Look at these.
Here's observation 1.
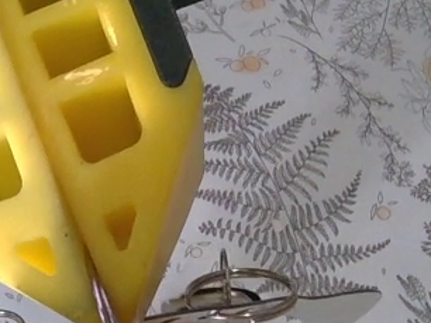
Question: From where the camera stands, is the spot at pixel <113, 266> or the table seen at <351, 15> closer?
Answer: The spot at pixel <113, 266> is closer.

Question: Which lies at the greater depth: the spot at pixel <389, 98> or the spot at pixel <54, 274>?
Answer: The spot at pixel <389, 98> is further.

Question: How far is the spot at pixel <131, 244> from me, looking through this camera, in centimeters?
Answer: Roughly 7.9 centimeters from the viewpoint.

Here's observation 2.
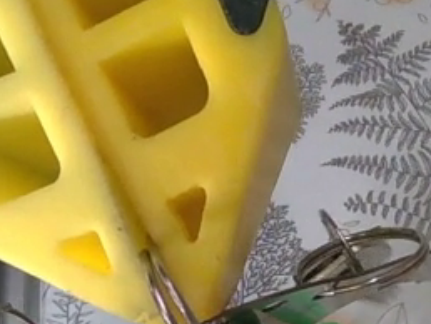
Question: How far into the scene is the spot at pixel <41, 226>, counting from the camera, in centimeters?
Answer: Close to 7.7 centimeters.

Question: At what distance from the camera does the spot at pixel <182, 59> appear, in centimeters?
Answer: Its depth is about 7.9 centimeters.

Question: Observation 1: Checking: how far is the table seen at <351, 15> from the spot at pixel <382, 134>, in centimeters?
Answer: About 9.9 centimeters, straight-line.

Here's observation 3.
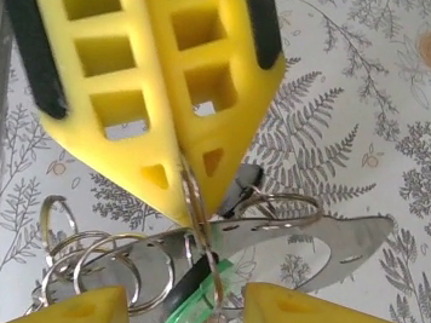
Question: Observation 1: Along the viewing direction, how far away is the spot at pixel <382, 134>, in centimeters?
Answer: Looks like 34.6 centimeters.

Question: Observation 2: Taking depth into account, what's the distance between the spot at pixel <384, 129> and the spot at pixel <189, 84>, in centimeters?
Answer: The distance is about 23.2 centimeters.

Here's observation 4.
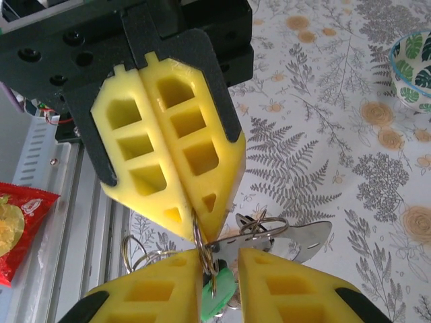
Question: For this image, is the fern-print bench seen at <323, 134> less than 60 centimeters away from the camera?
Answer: Yep

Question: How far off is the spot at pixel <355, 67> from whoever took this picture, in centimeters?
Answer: Its depth is about 38.4 centimeters.

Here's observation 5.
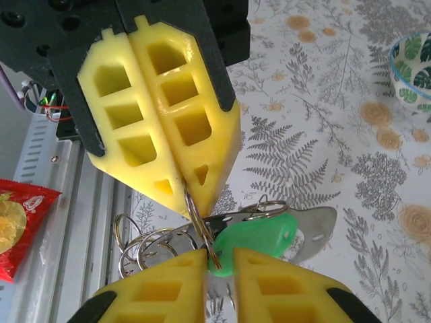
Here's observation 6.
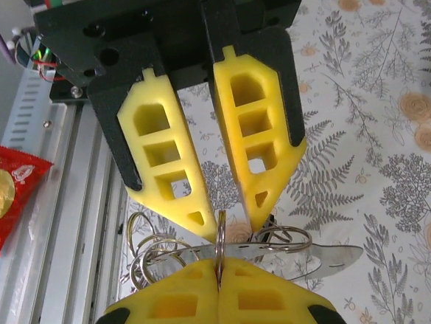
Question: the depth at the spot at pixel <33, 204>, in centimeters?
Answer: Close to 29.4 centimeters.

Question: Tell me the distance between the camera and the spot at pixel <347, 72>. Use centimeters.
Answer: Roughly 34.8 centimeters.

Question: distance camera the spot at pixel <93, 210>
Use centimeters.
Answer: About 29.3 centimeters.

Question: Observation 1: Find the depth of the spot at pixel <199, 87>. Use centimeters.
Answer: 8.4 centimeters, roughly.

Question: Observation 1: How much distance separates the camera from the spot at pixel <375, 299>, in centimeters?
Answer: 28.8 centimeters or so.

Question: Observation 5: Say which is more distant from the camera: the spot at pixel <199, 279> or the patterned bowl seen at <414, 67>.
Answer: My answer is the patterned bowl seen at <414, 67>.

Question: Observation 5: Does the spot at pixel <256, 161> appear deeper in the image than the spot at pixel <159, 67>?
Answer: Yep

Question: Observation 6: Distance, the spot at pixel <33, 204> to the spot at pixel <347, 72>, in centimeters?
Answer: Straight line: 38.4 centimeters.

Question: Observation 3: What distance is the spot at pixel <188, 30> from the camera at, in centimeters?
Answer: Somewhere near 9.5 centimeters.

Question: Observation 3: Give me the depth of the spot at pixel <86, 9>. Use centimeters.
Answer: 9.1 centimeters from the camera.

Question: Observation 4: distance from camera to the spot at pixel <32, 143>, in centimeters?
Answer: Maybe 36.0 centimeters.

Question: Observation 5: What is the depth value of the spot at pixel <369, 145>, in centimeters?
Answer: Estimated at 32.2 centimeters.

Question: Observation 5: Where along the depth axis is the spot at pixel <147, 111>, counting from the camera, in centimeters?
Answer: 8.2 centimeters or so.

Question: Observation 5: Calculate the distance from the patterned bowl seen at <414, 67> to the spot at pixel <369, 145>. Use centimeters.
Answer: My estimate is 14.0 centimeters.

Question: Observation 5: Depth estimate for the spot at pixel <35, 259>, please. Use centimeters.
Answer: Depth: 27.9 centimeters.

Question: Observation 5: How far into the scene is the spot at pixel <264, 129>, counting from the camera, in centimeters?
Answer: Depth: 34.4 centimeters.

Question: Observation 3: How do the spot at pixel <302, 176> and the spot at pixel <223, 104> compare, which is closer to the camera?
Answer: The nearer one is the spot at pixel <223, 104>.

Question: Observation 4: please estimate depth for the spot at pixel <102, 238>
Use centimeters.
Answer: Roughly 28.8 centimeters from the viewpoint.

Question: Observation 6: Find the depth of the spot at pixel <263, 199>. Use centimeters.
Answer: It's roughly 10.4 centimeters from the lens.

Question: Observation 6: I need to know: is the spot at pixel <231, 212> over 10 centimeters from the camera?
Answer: Yep

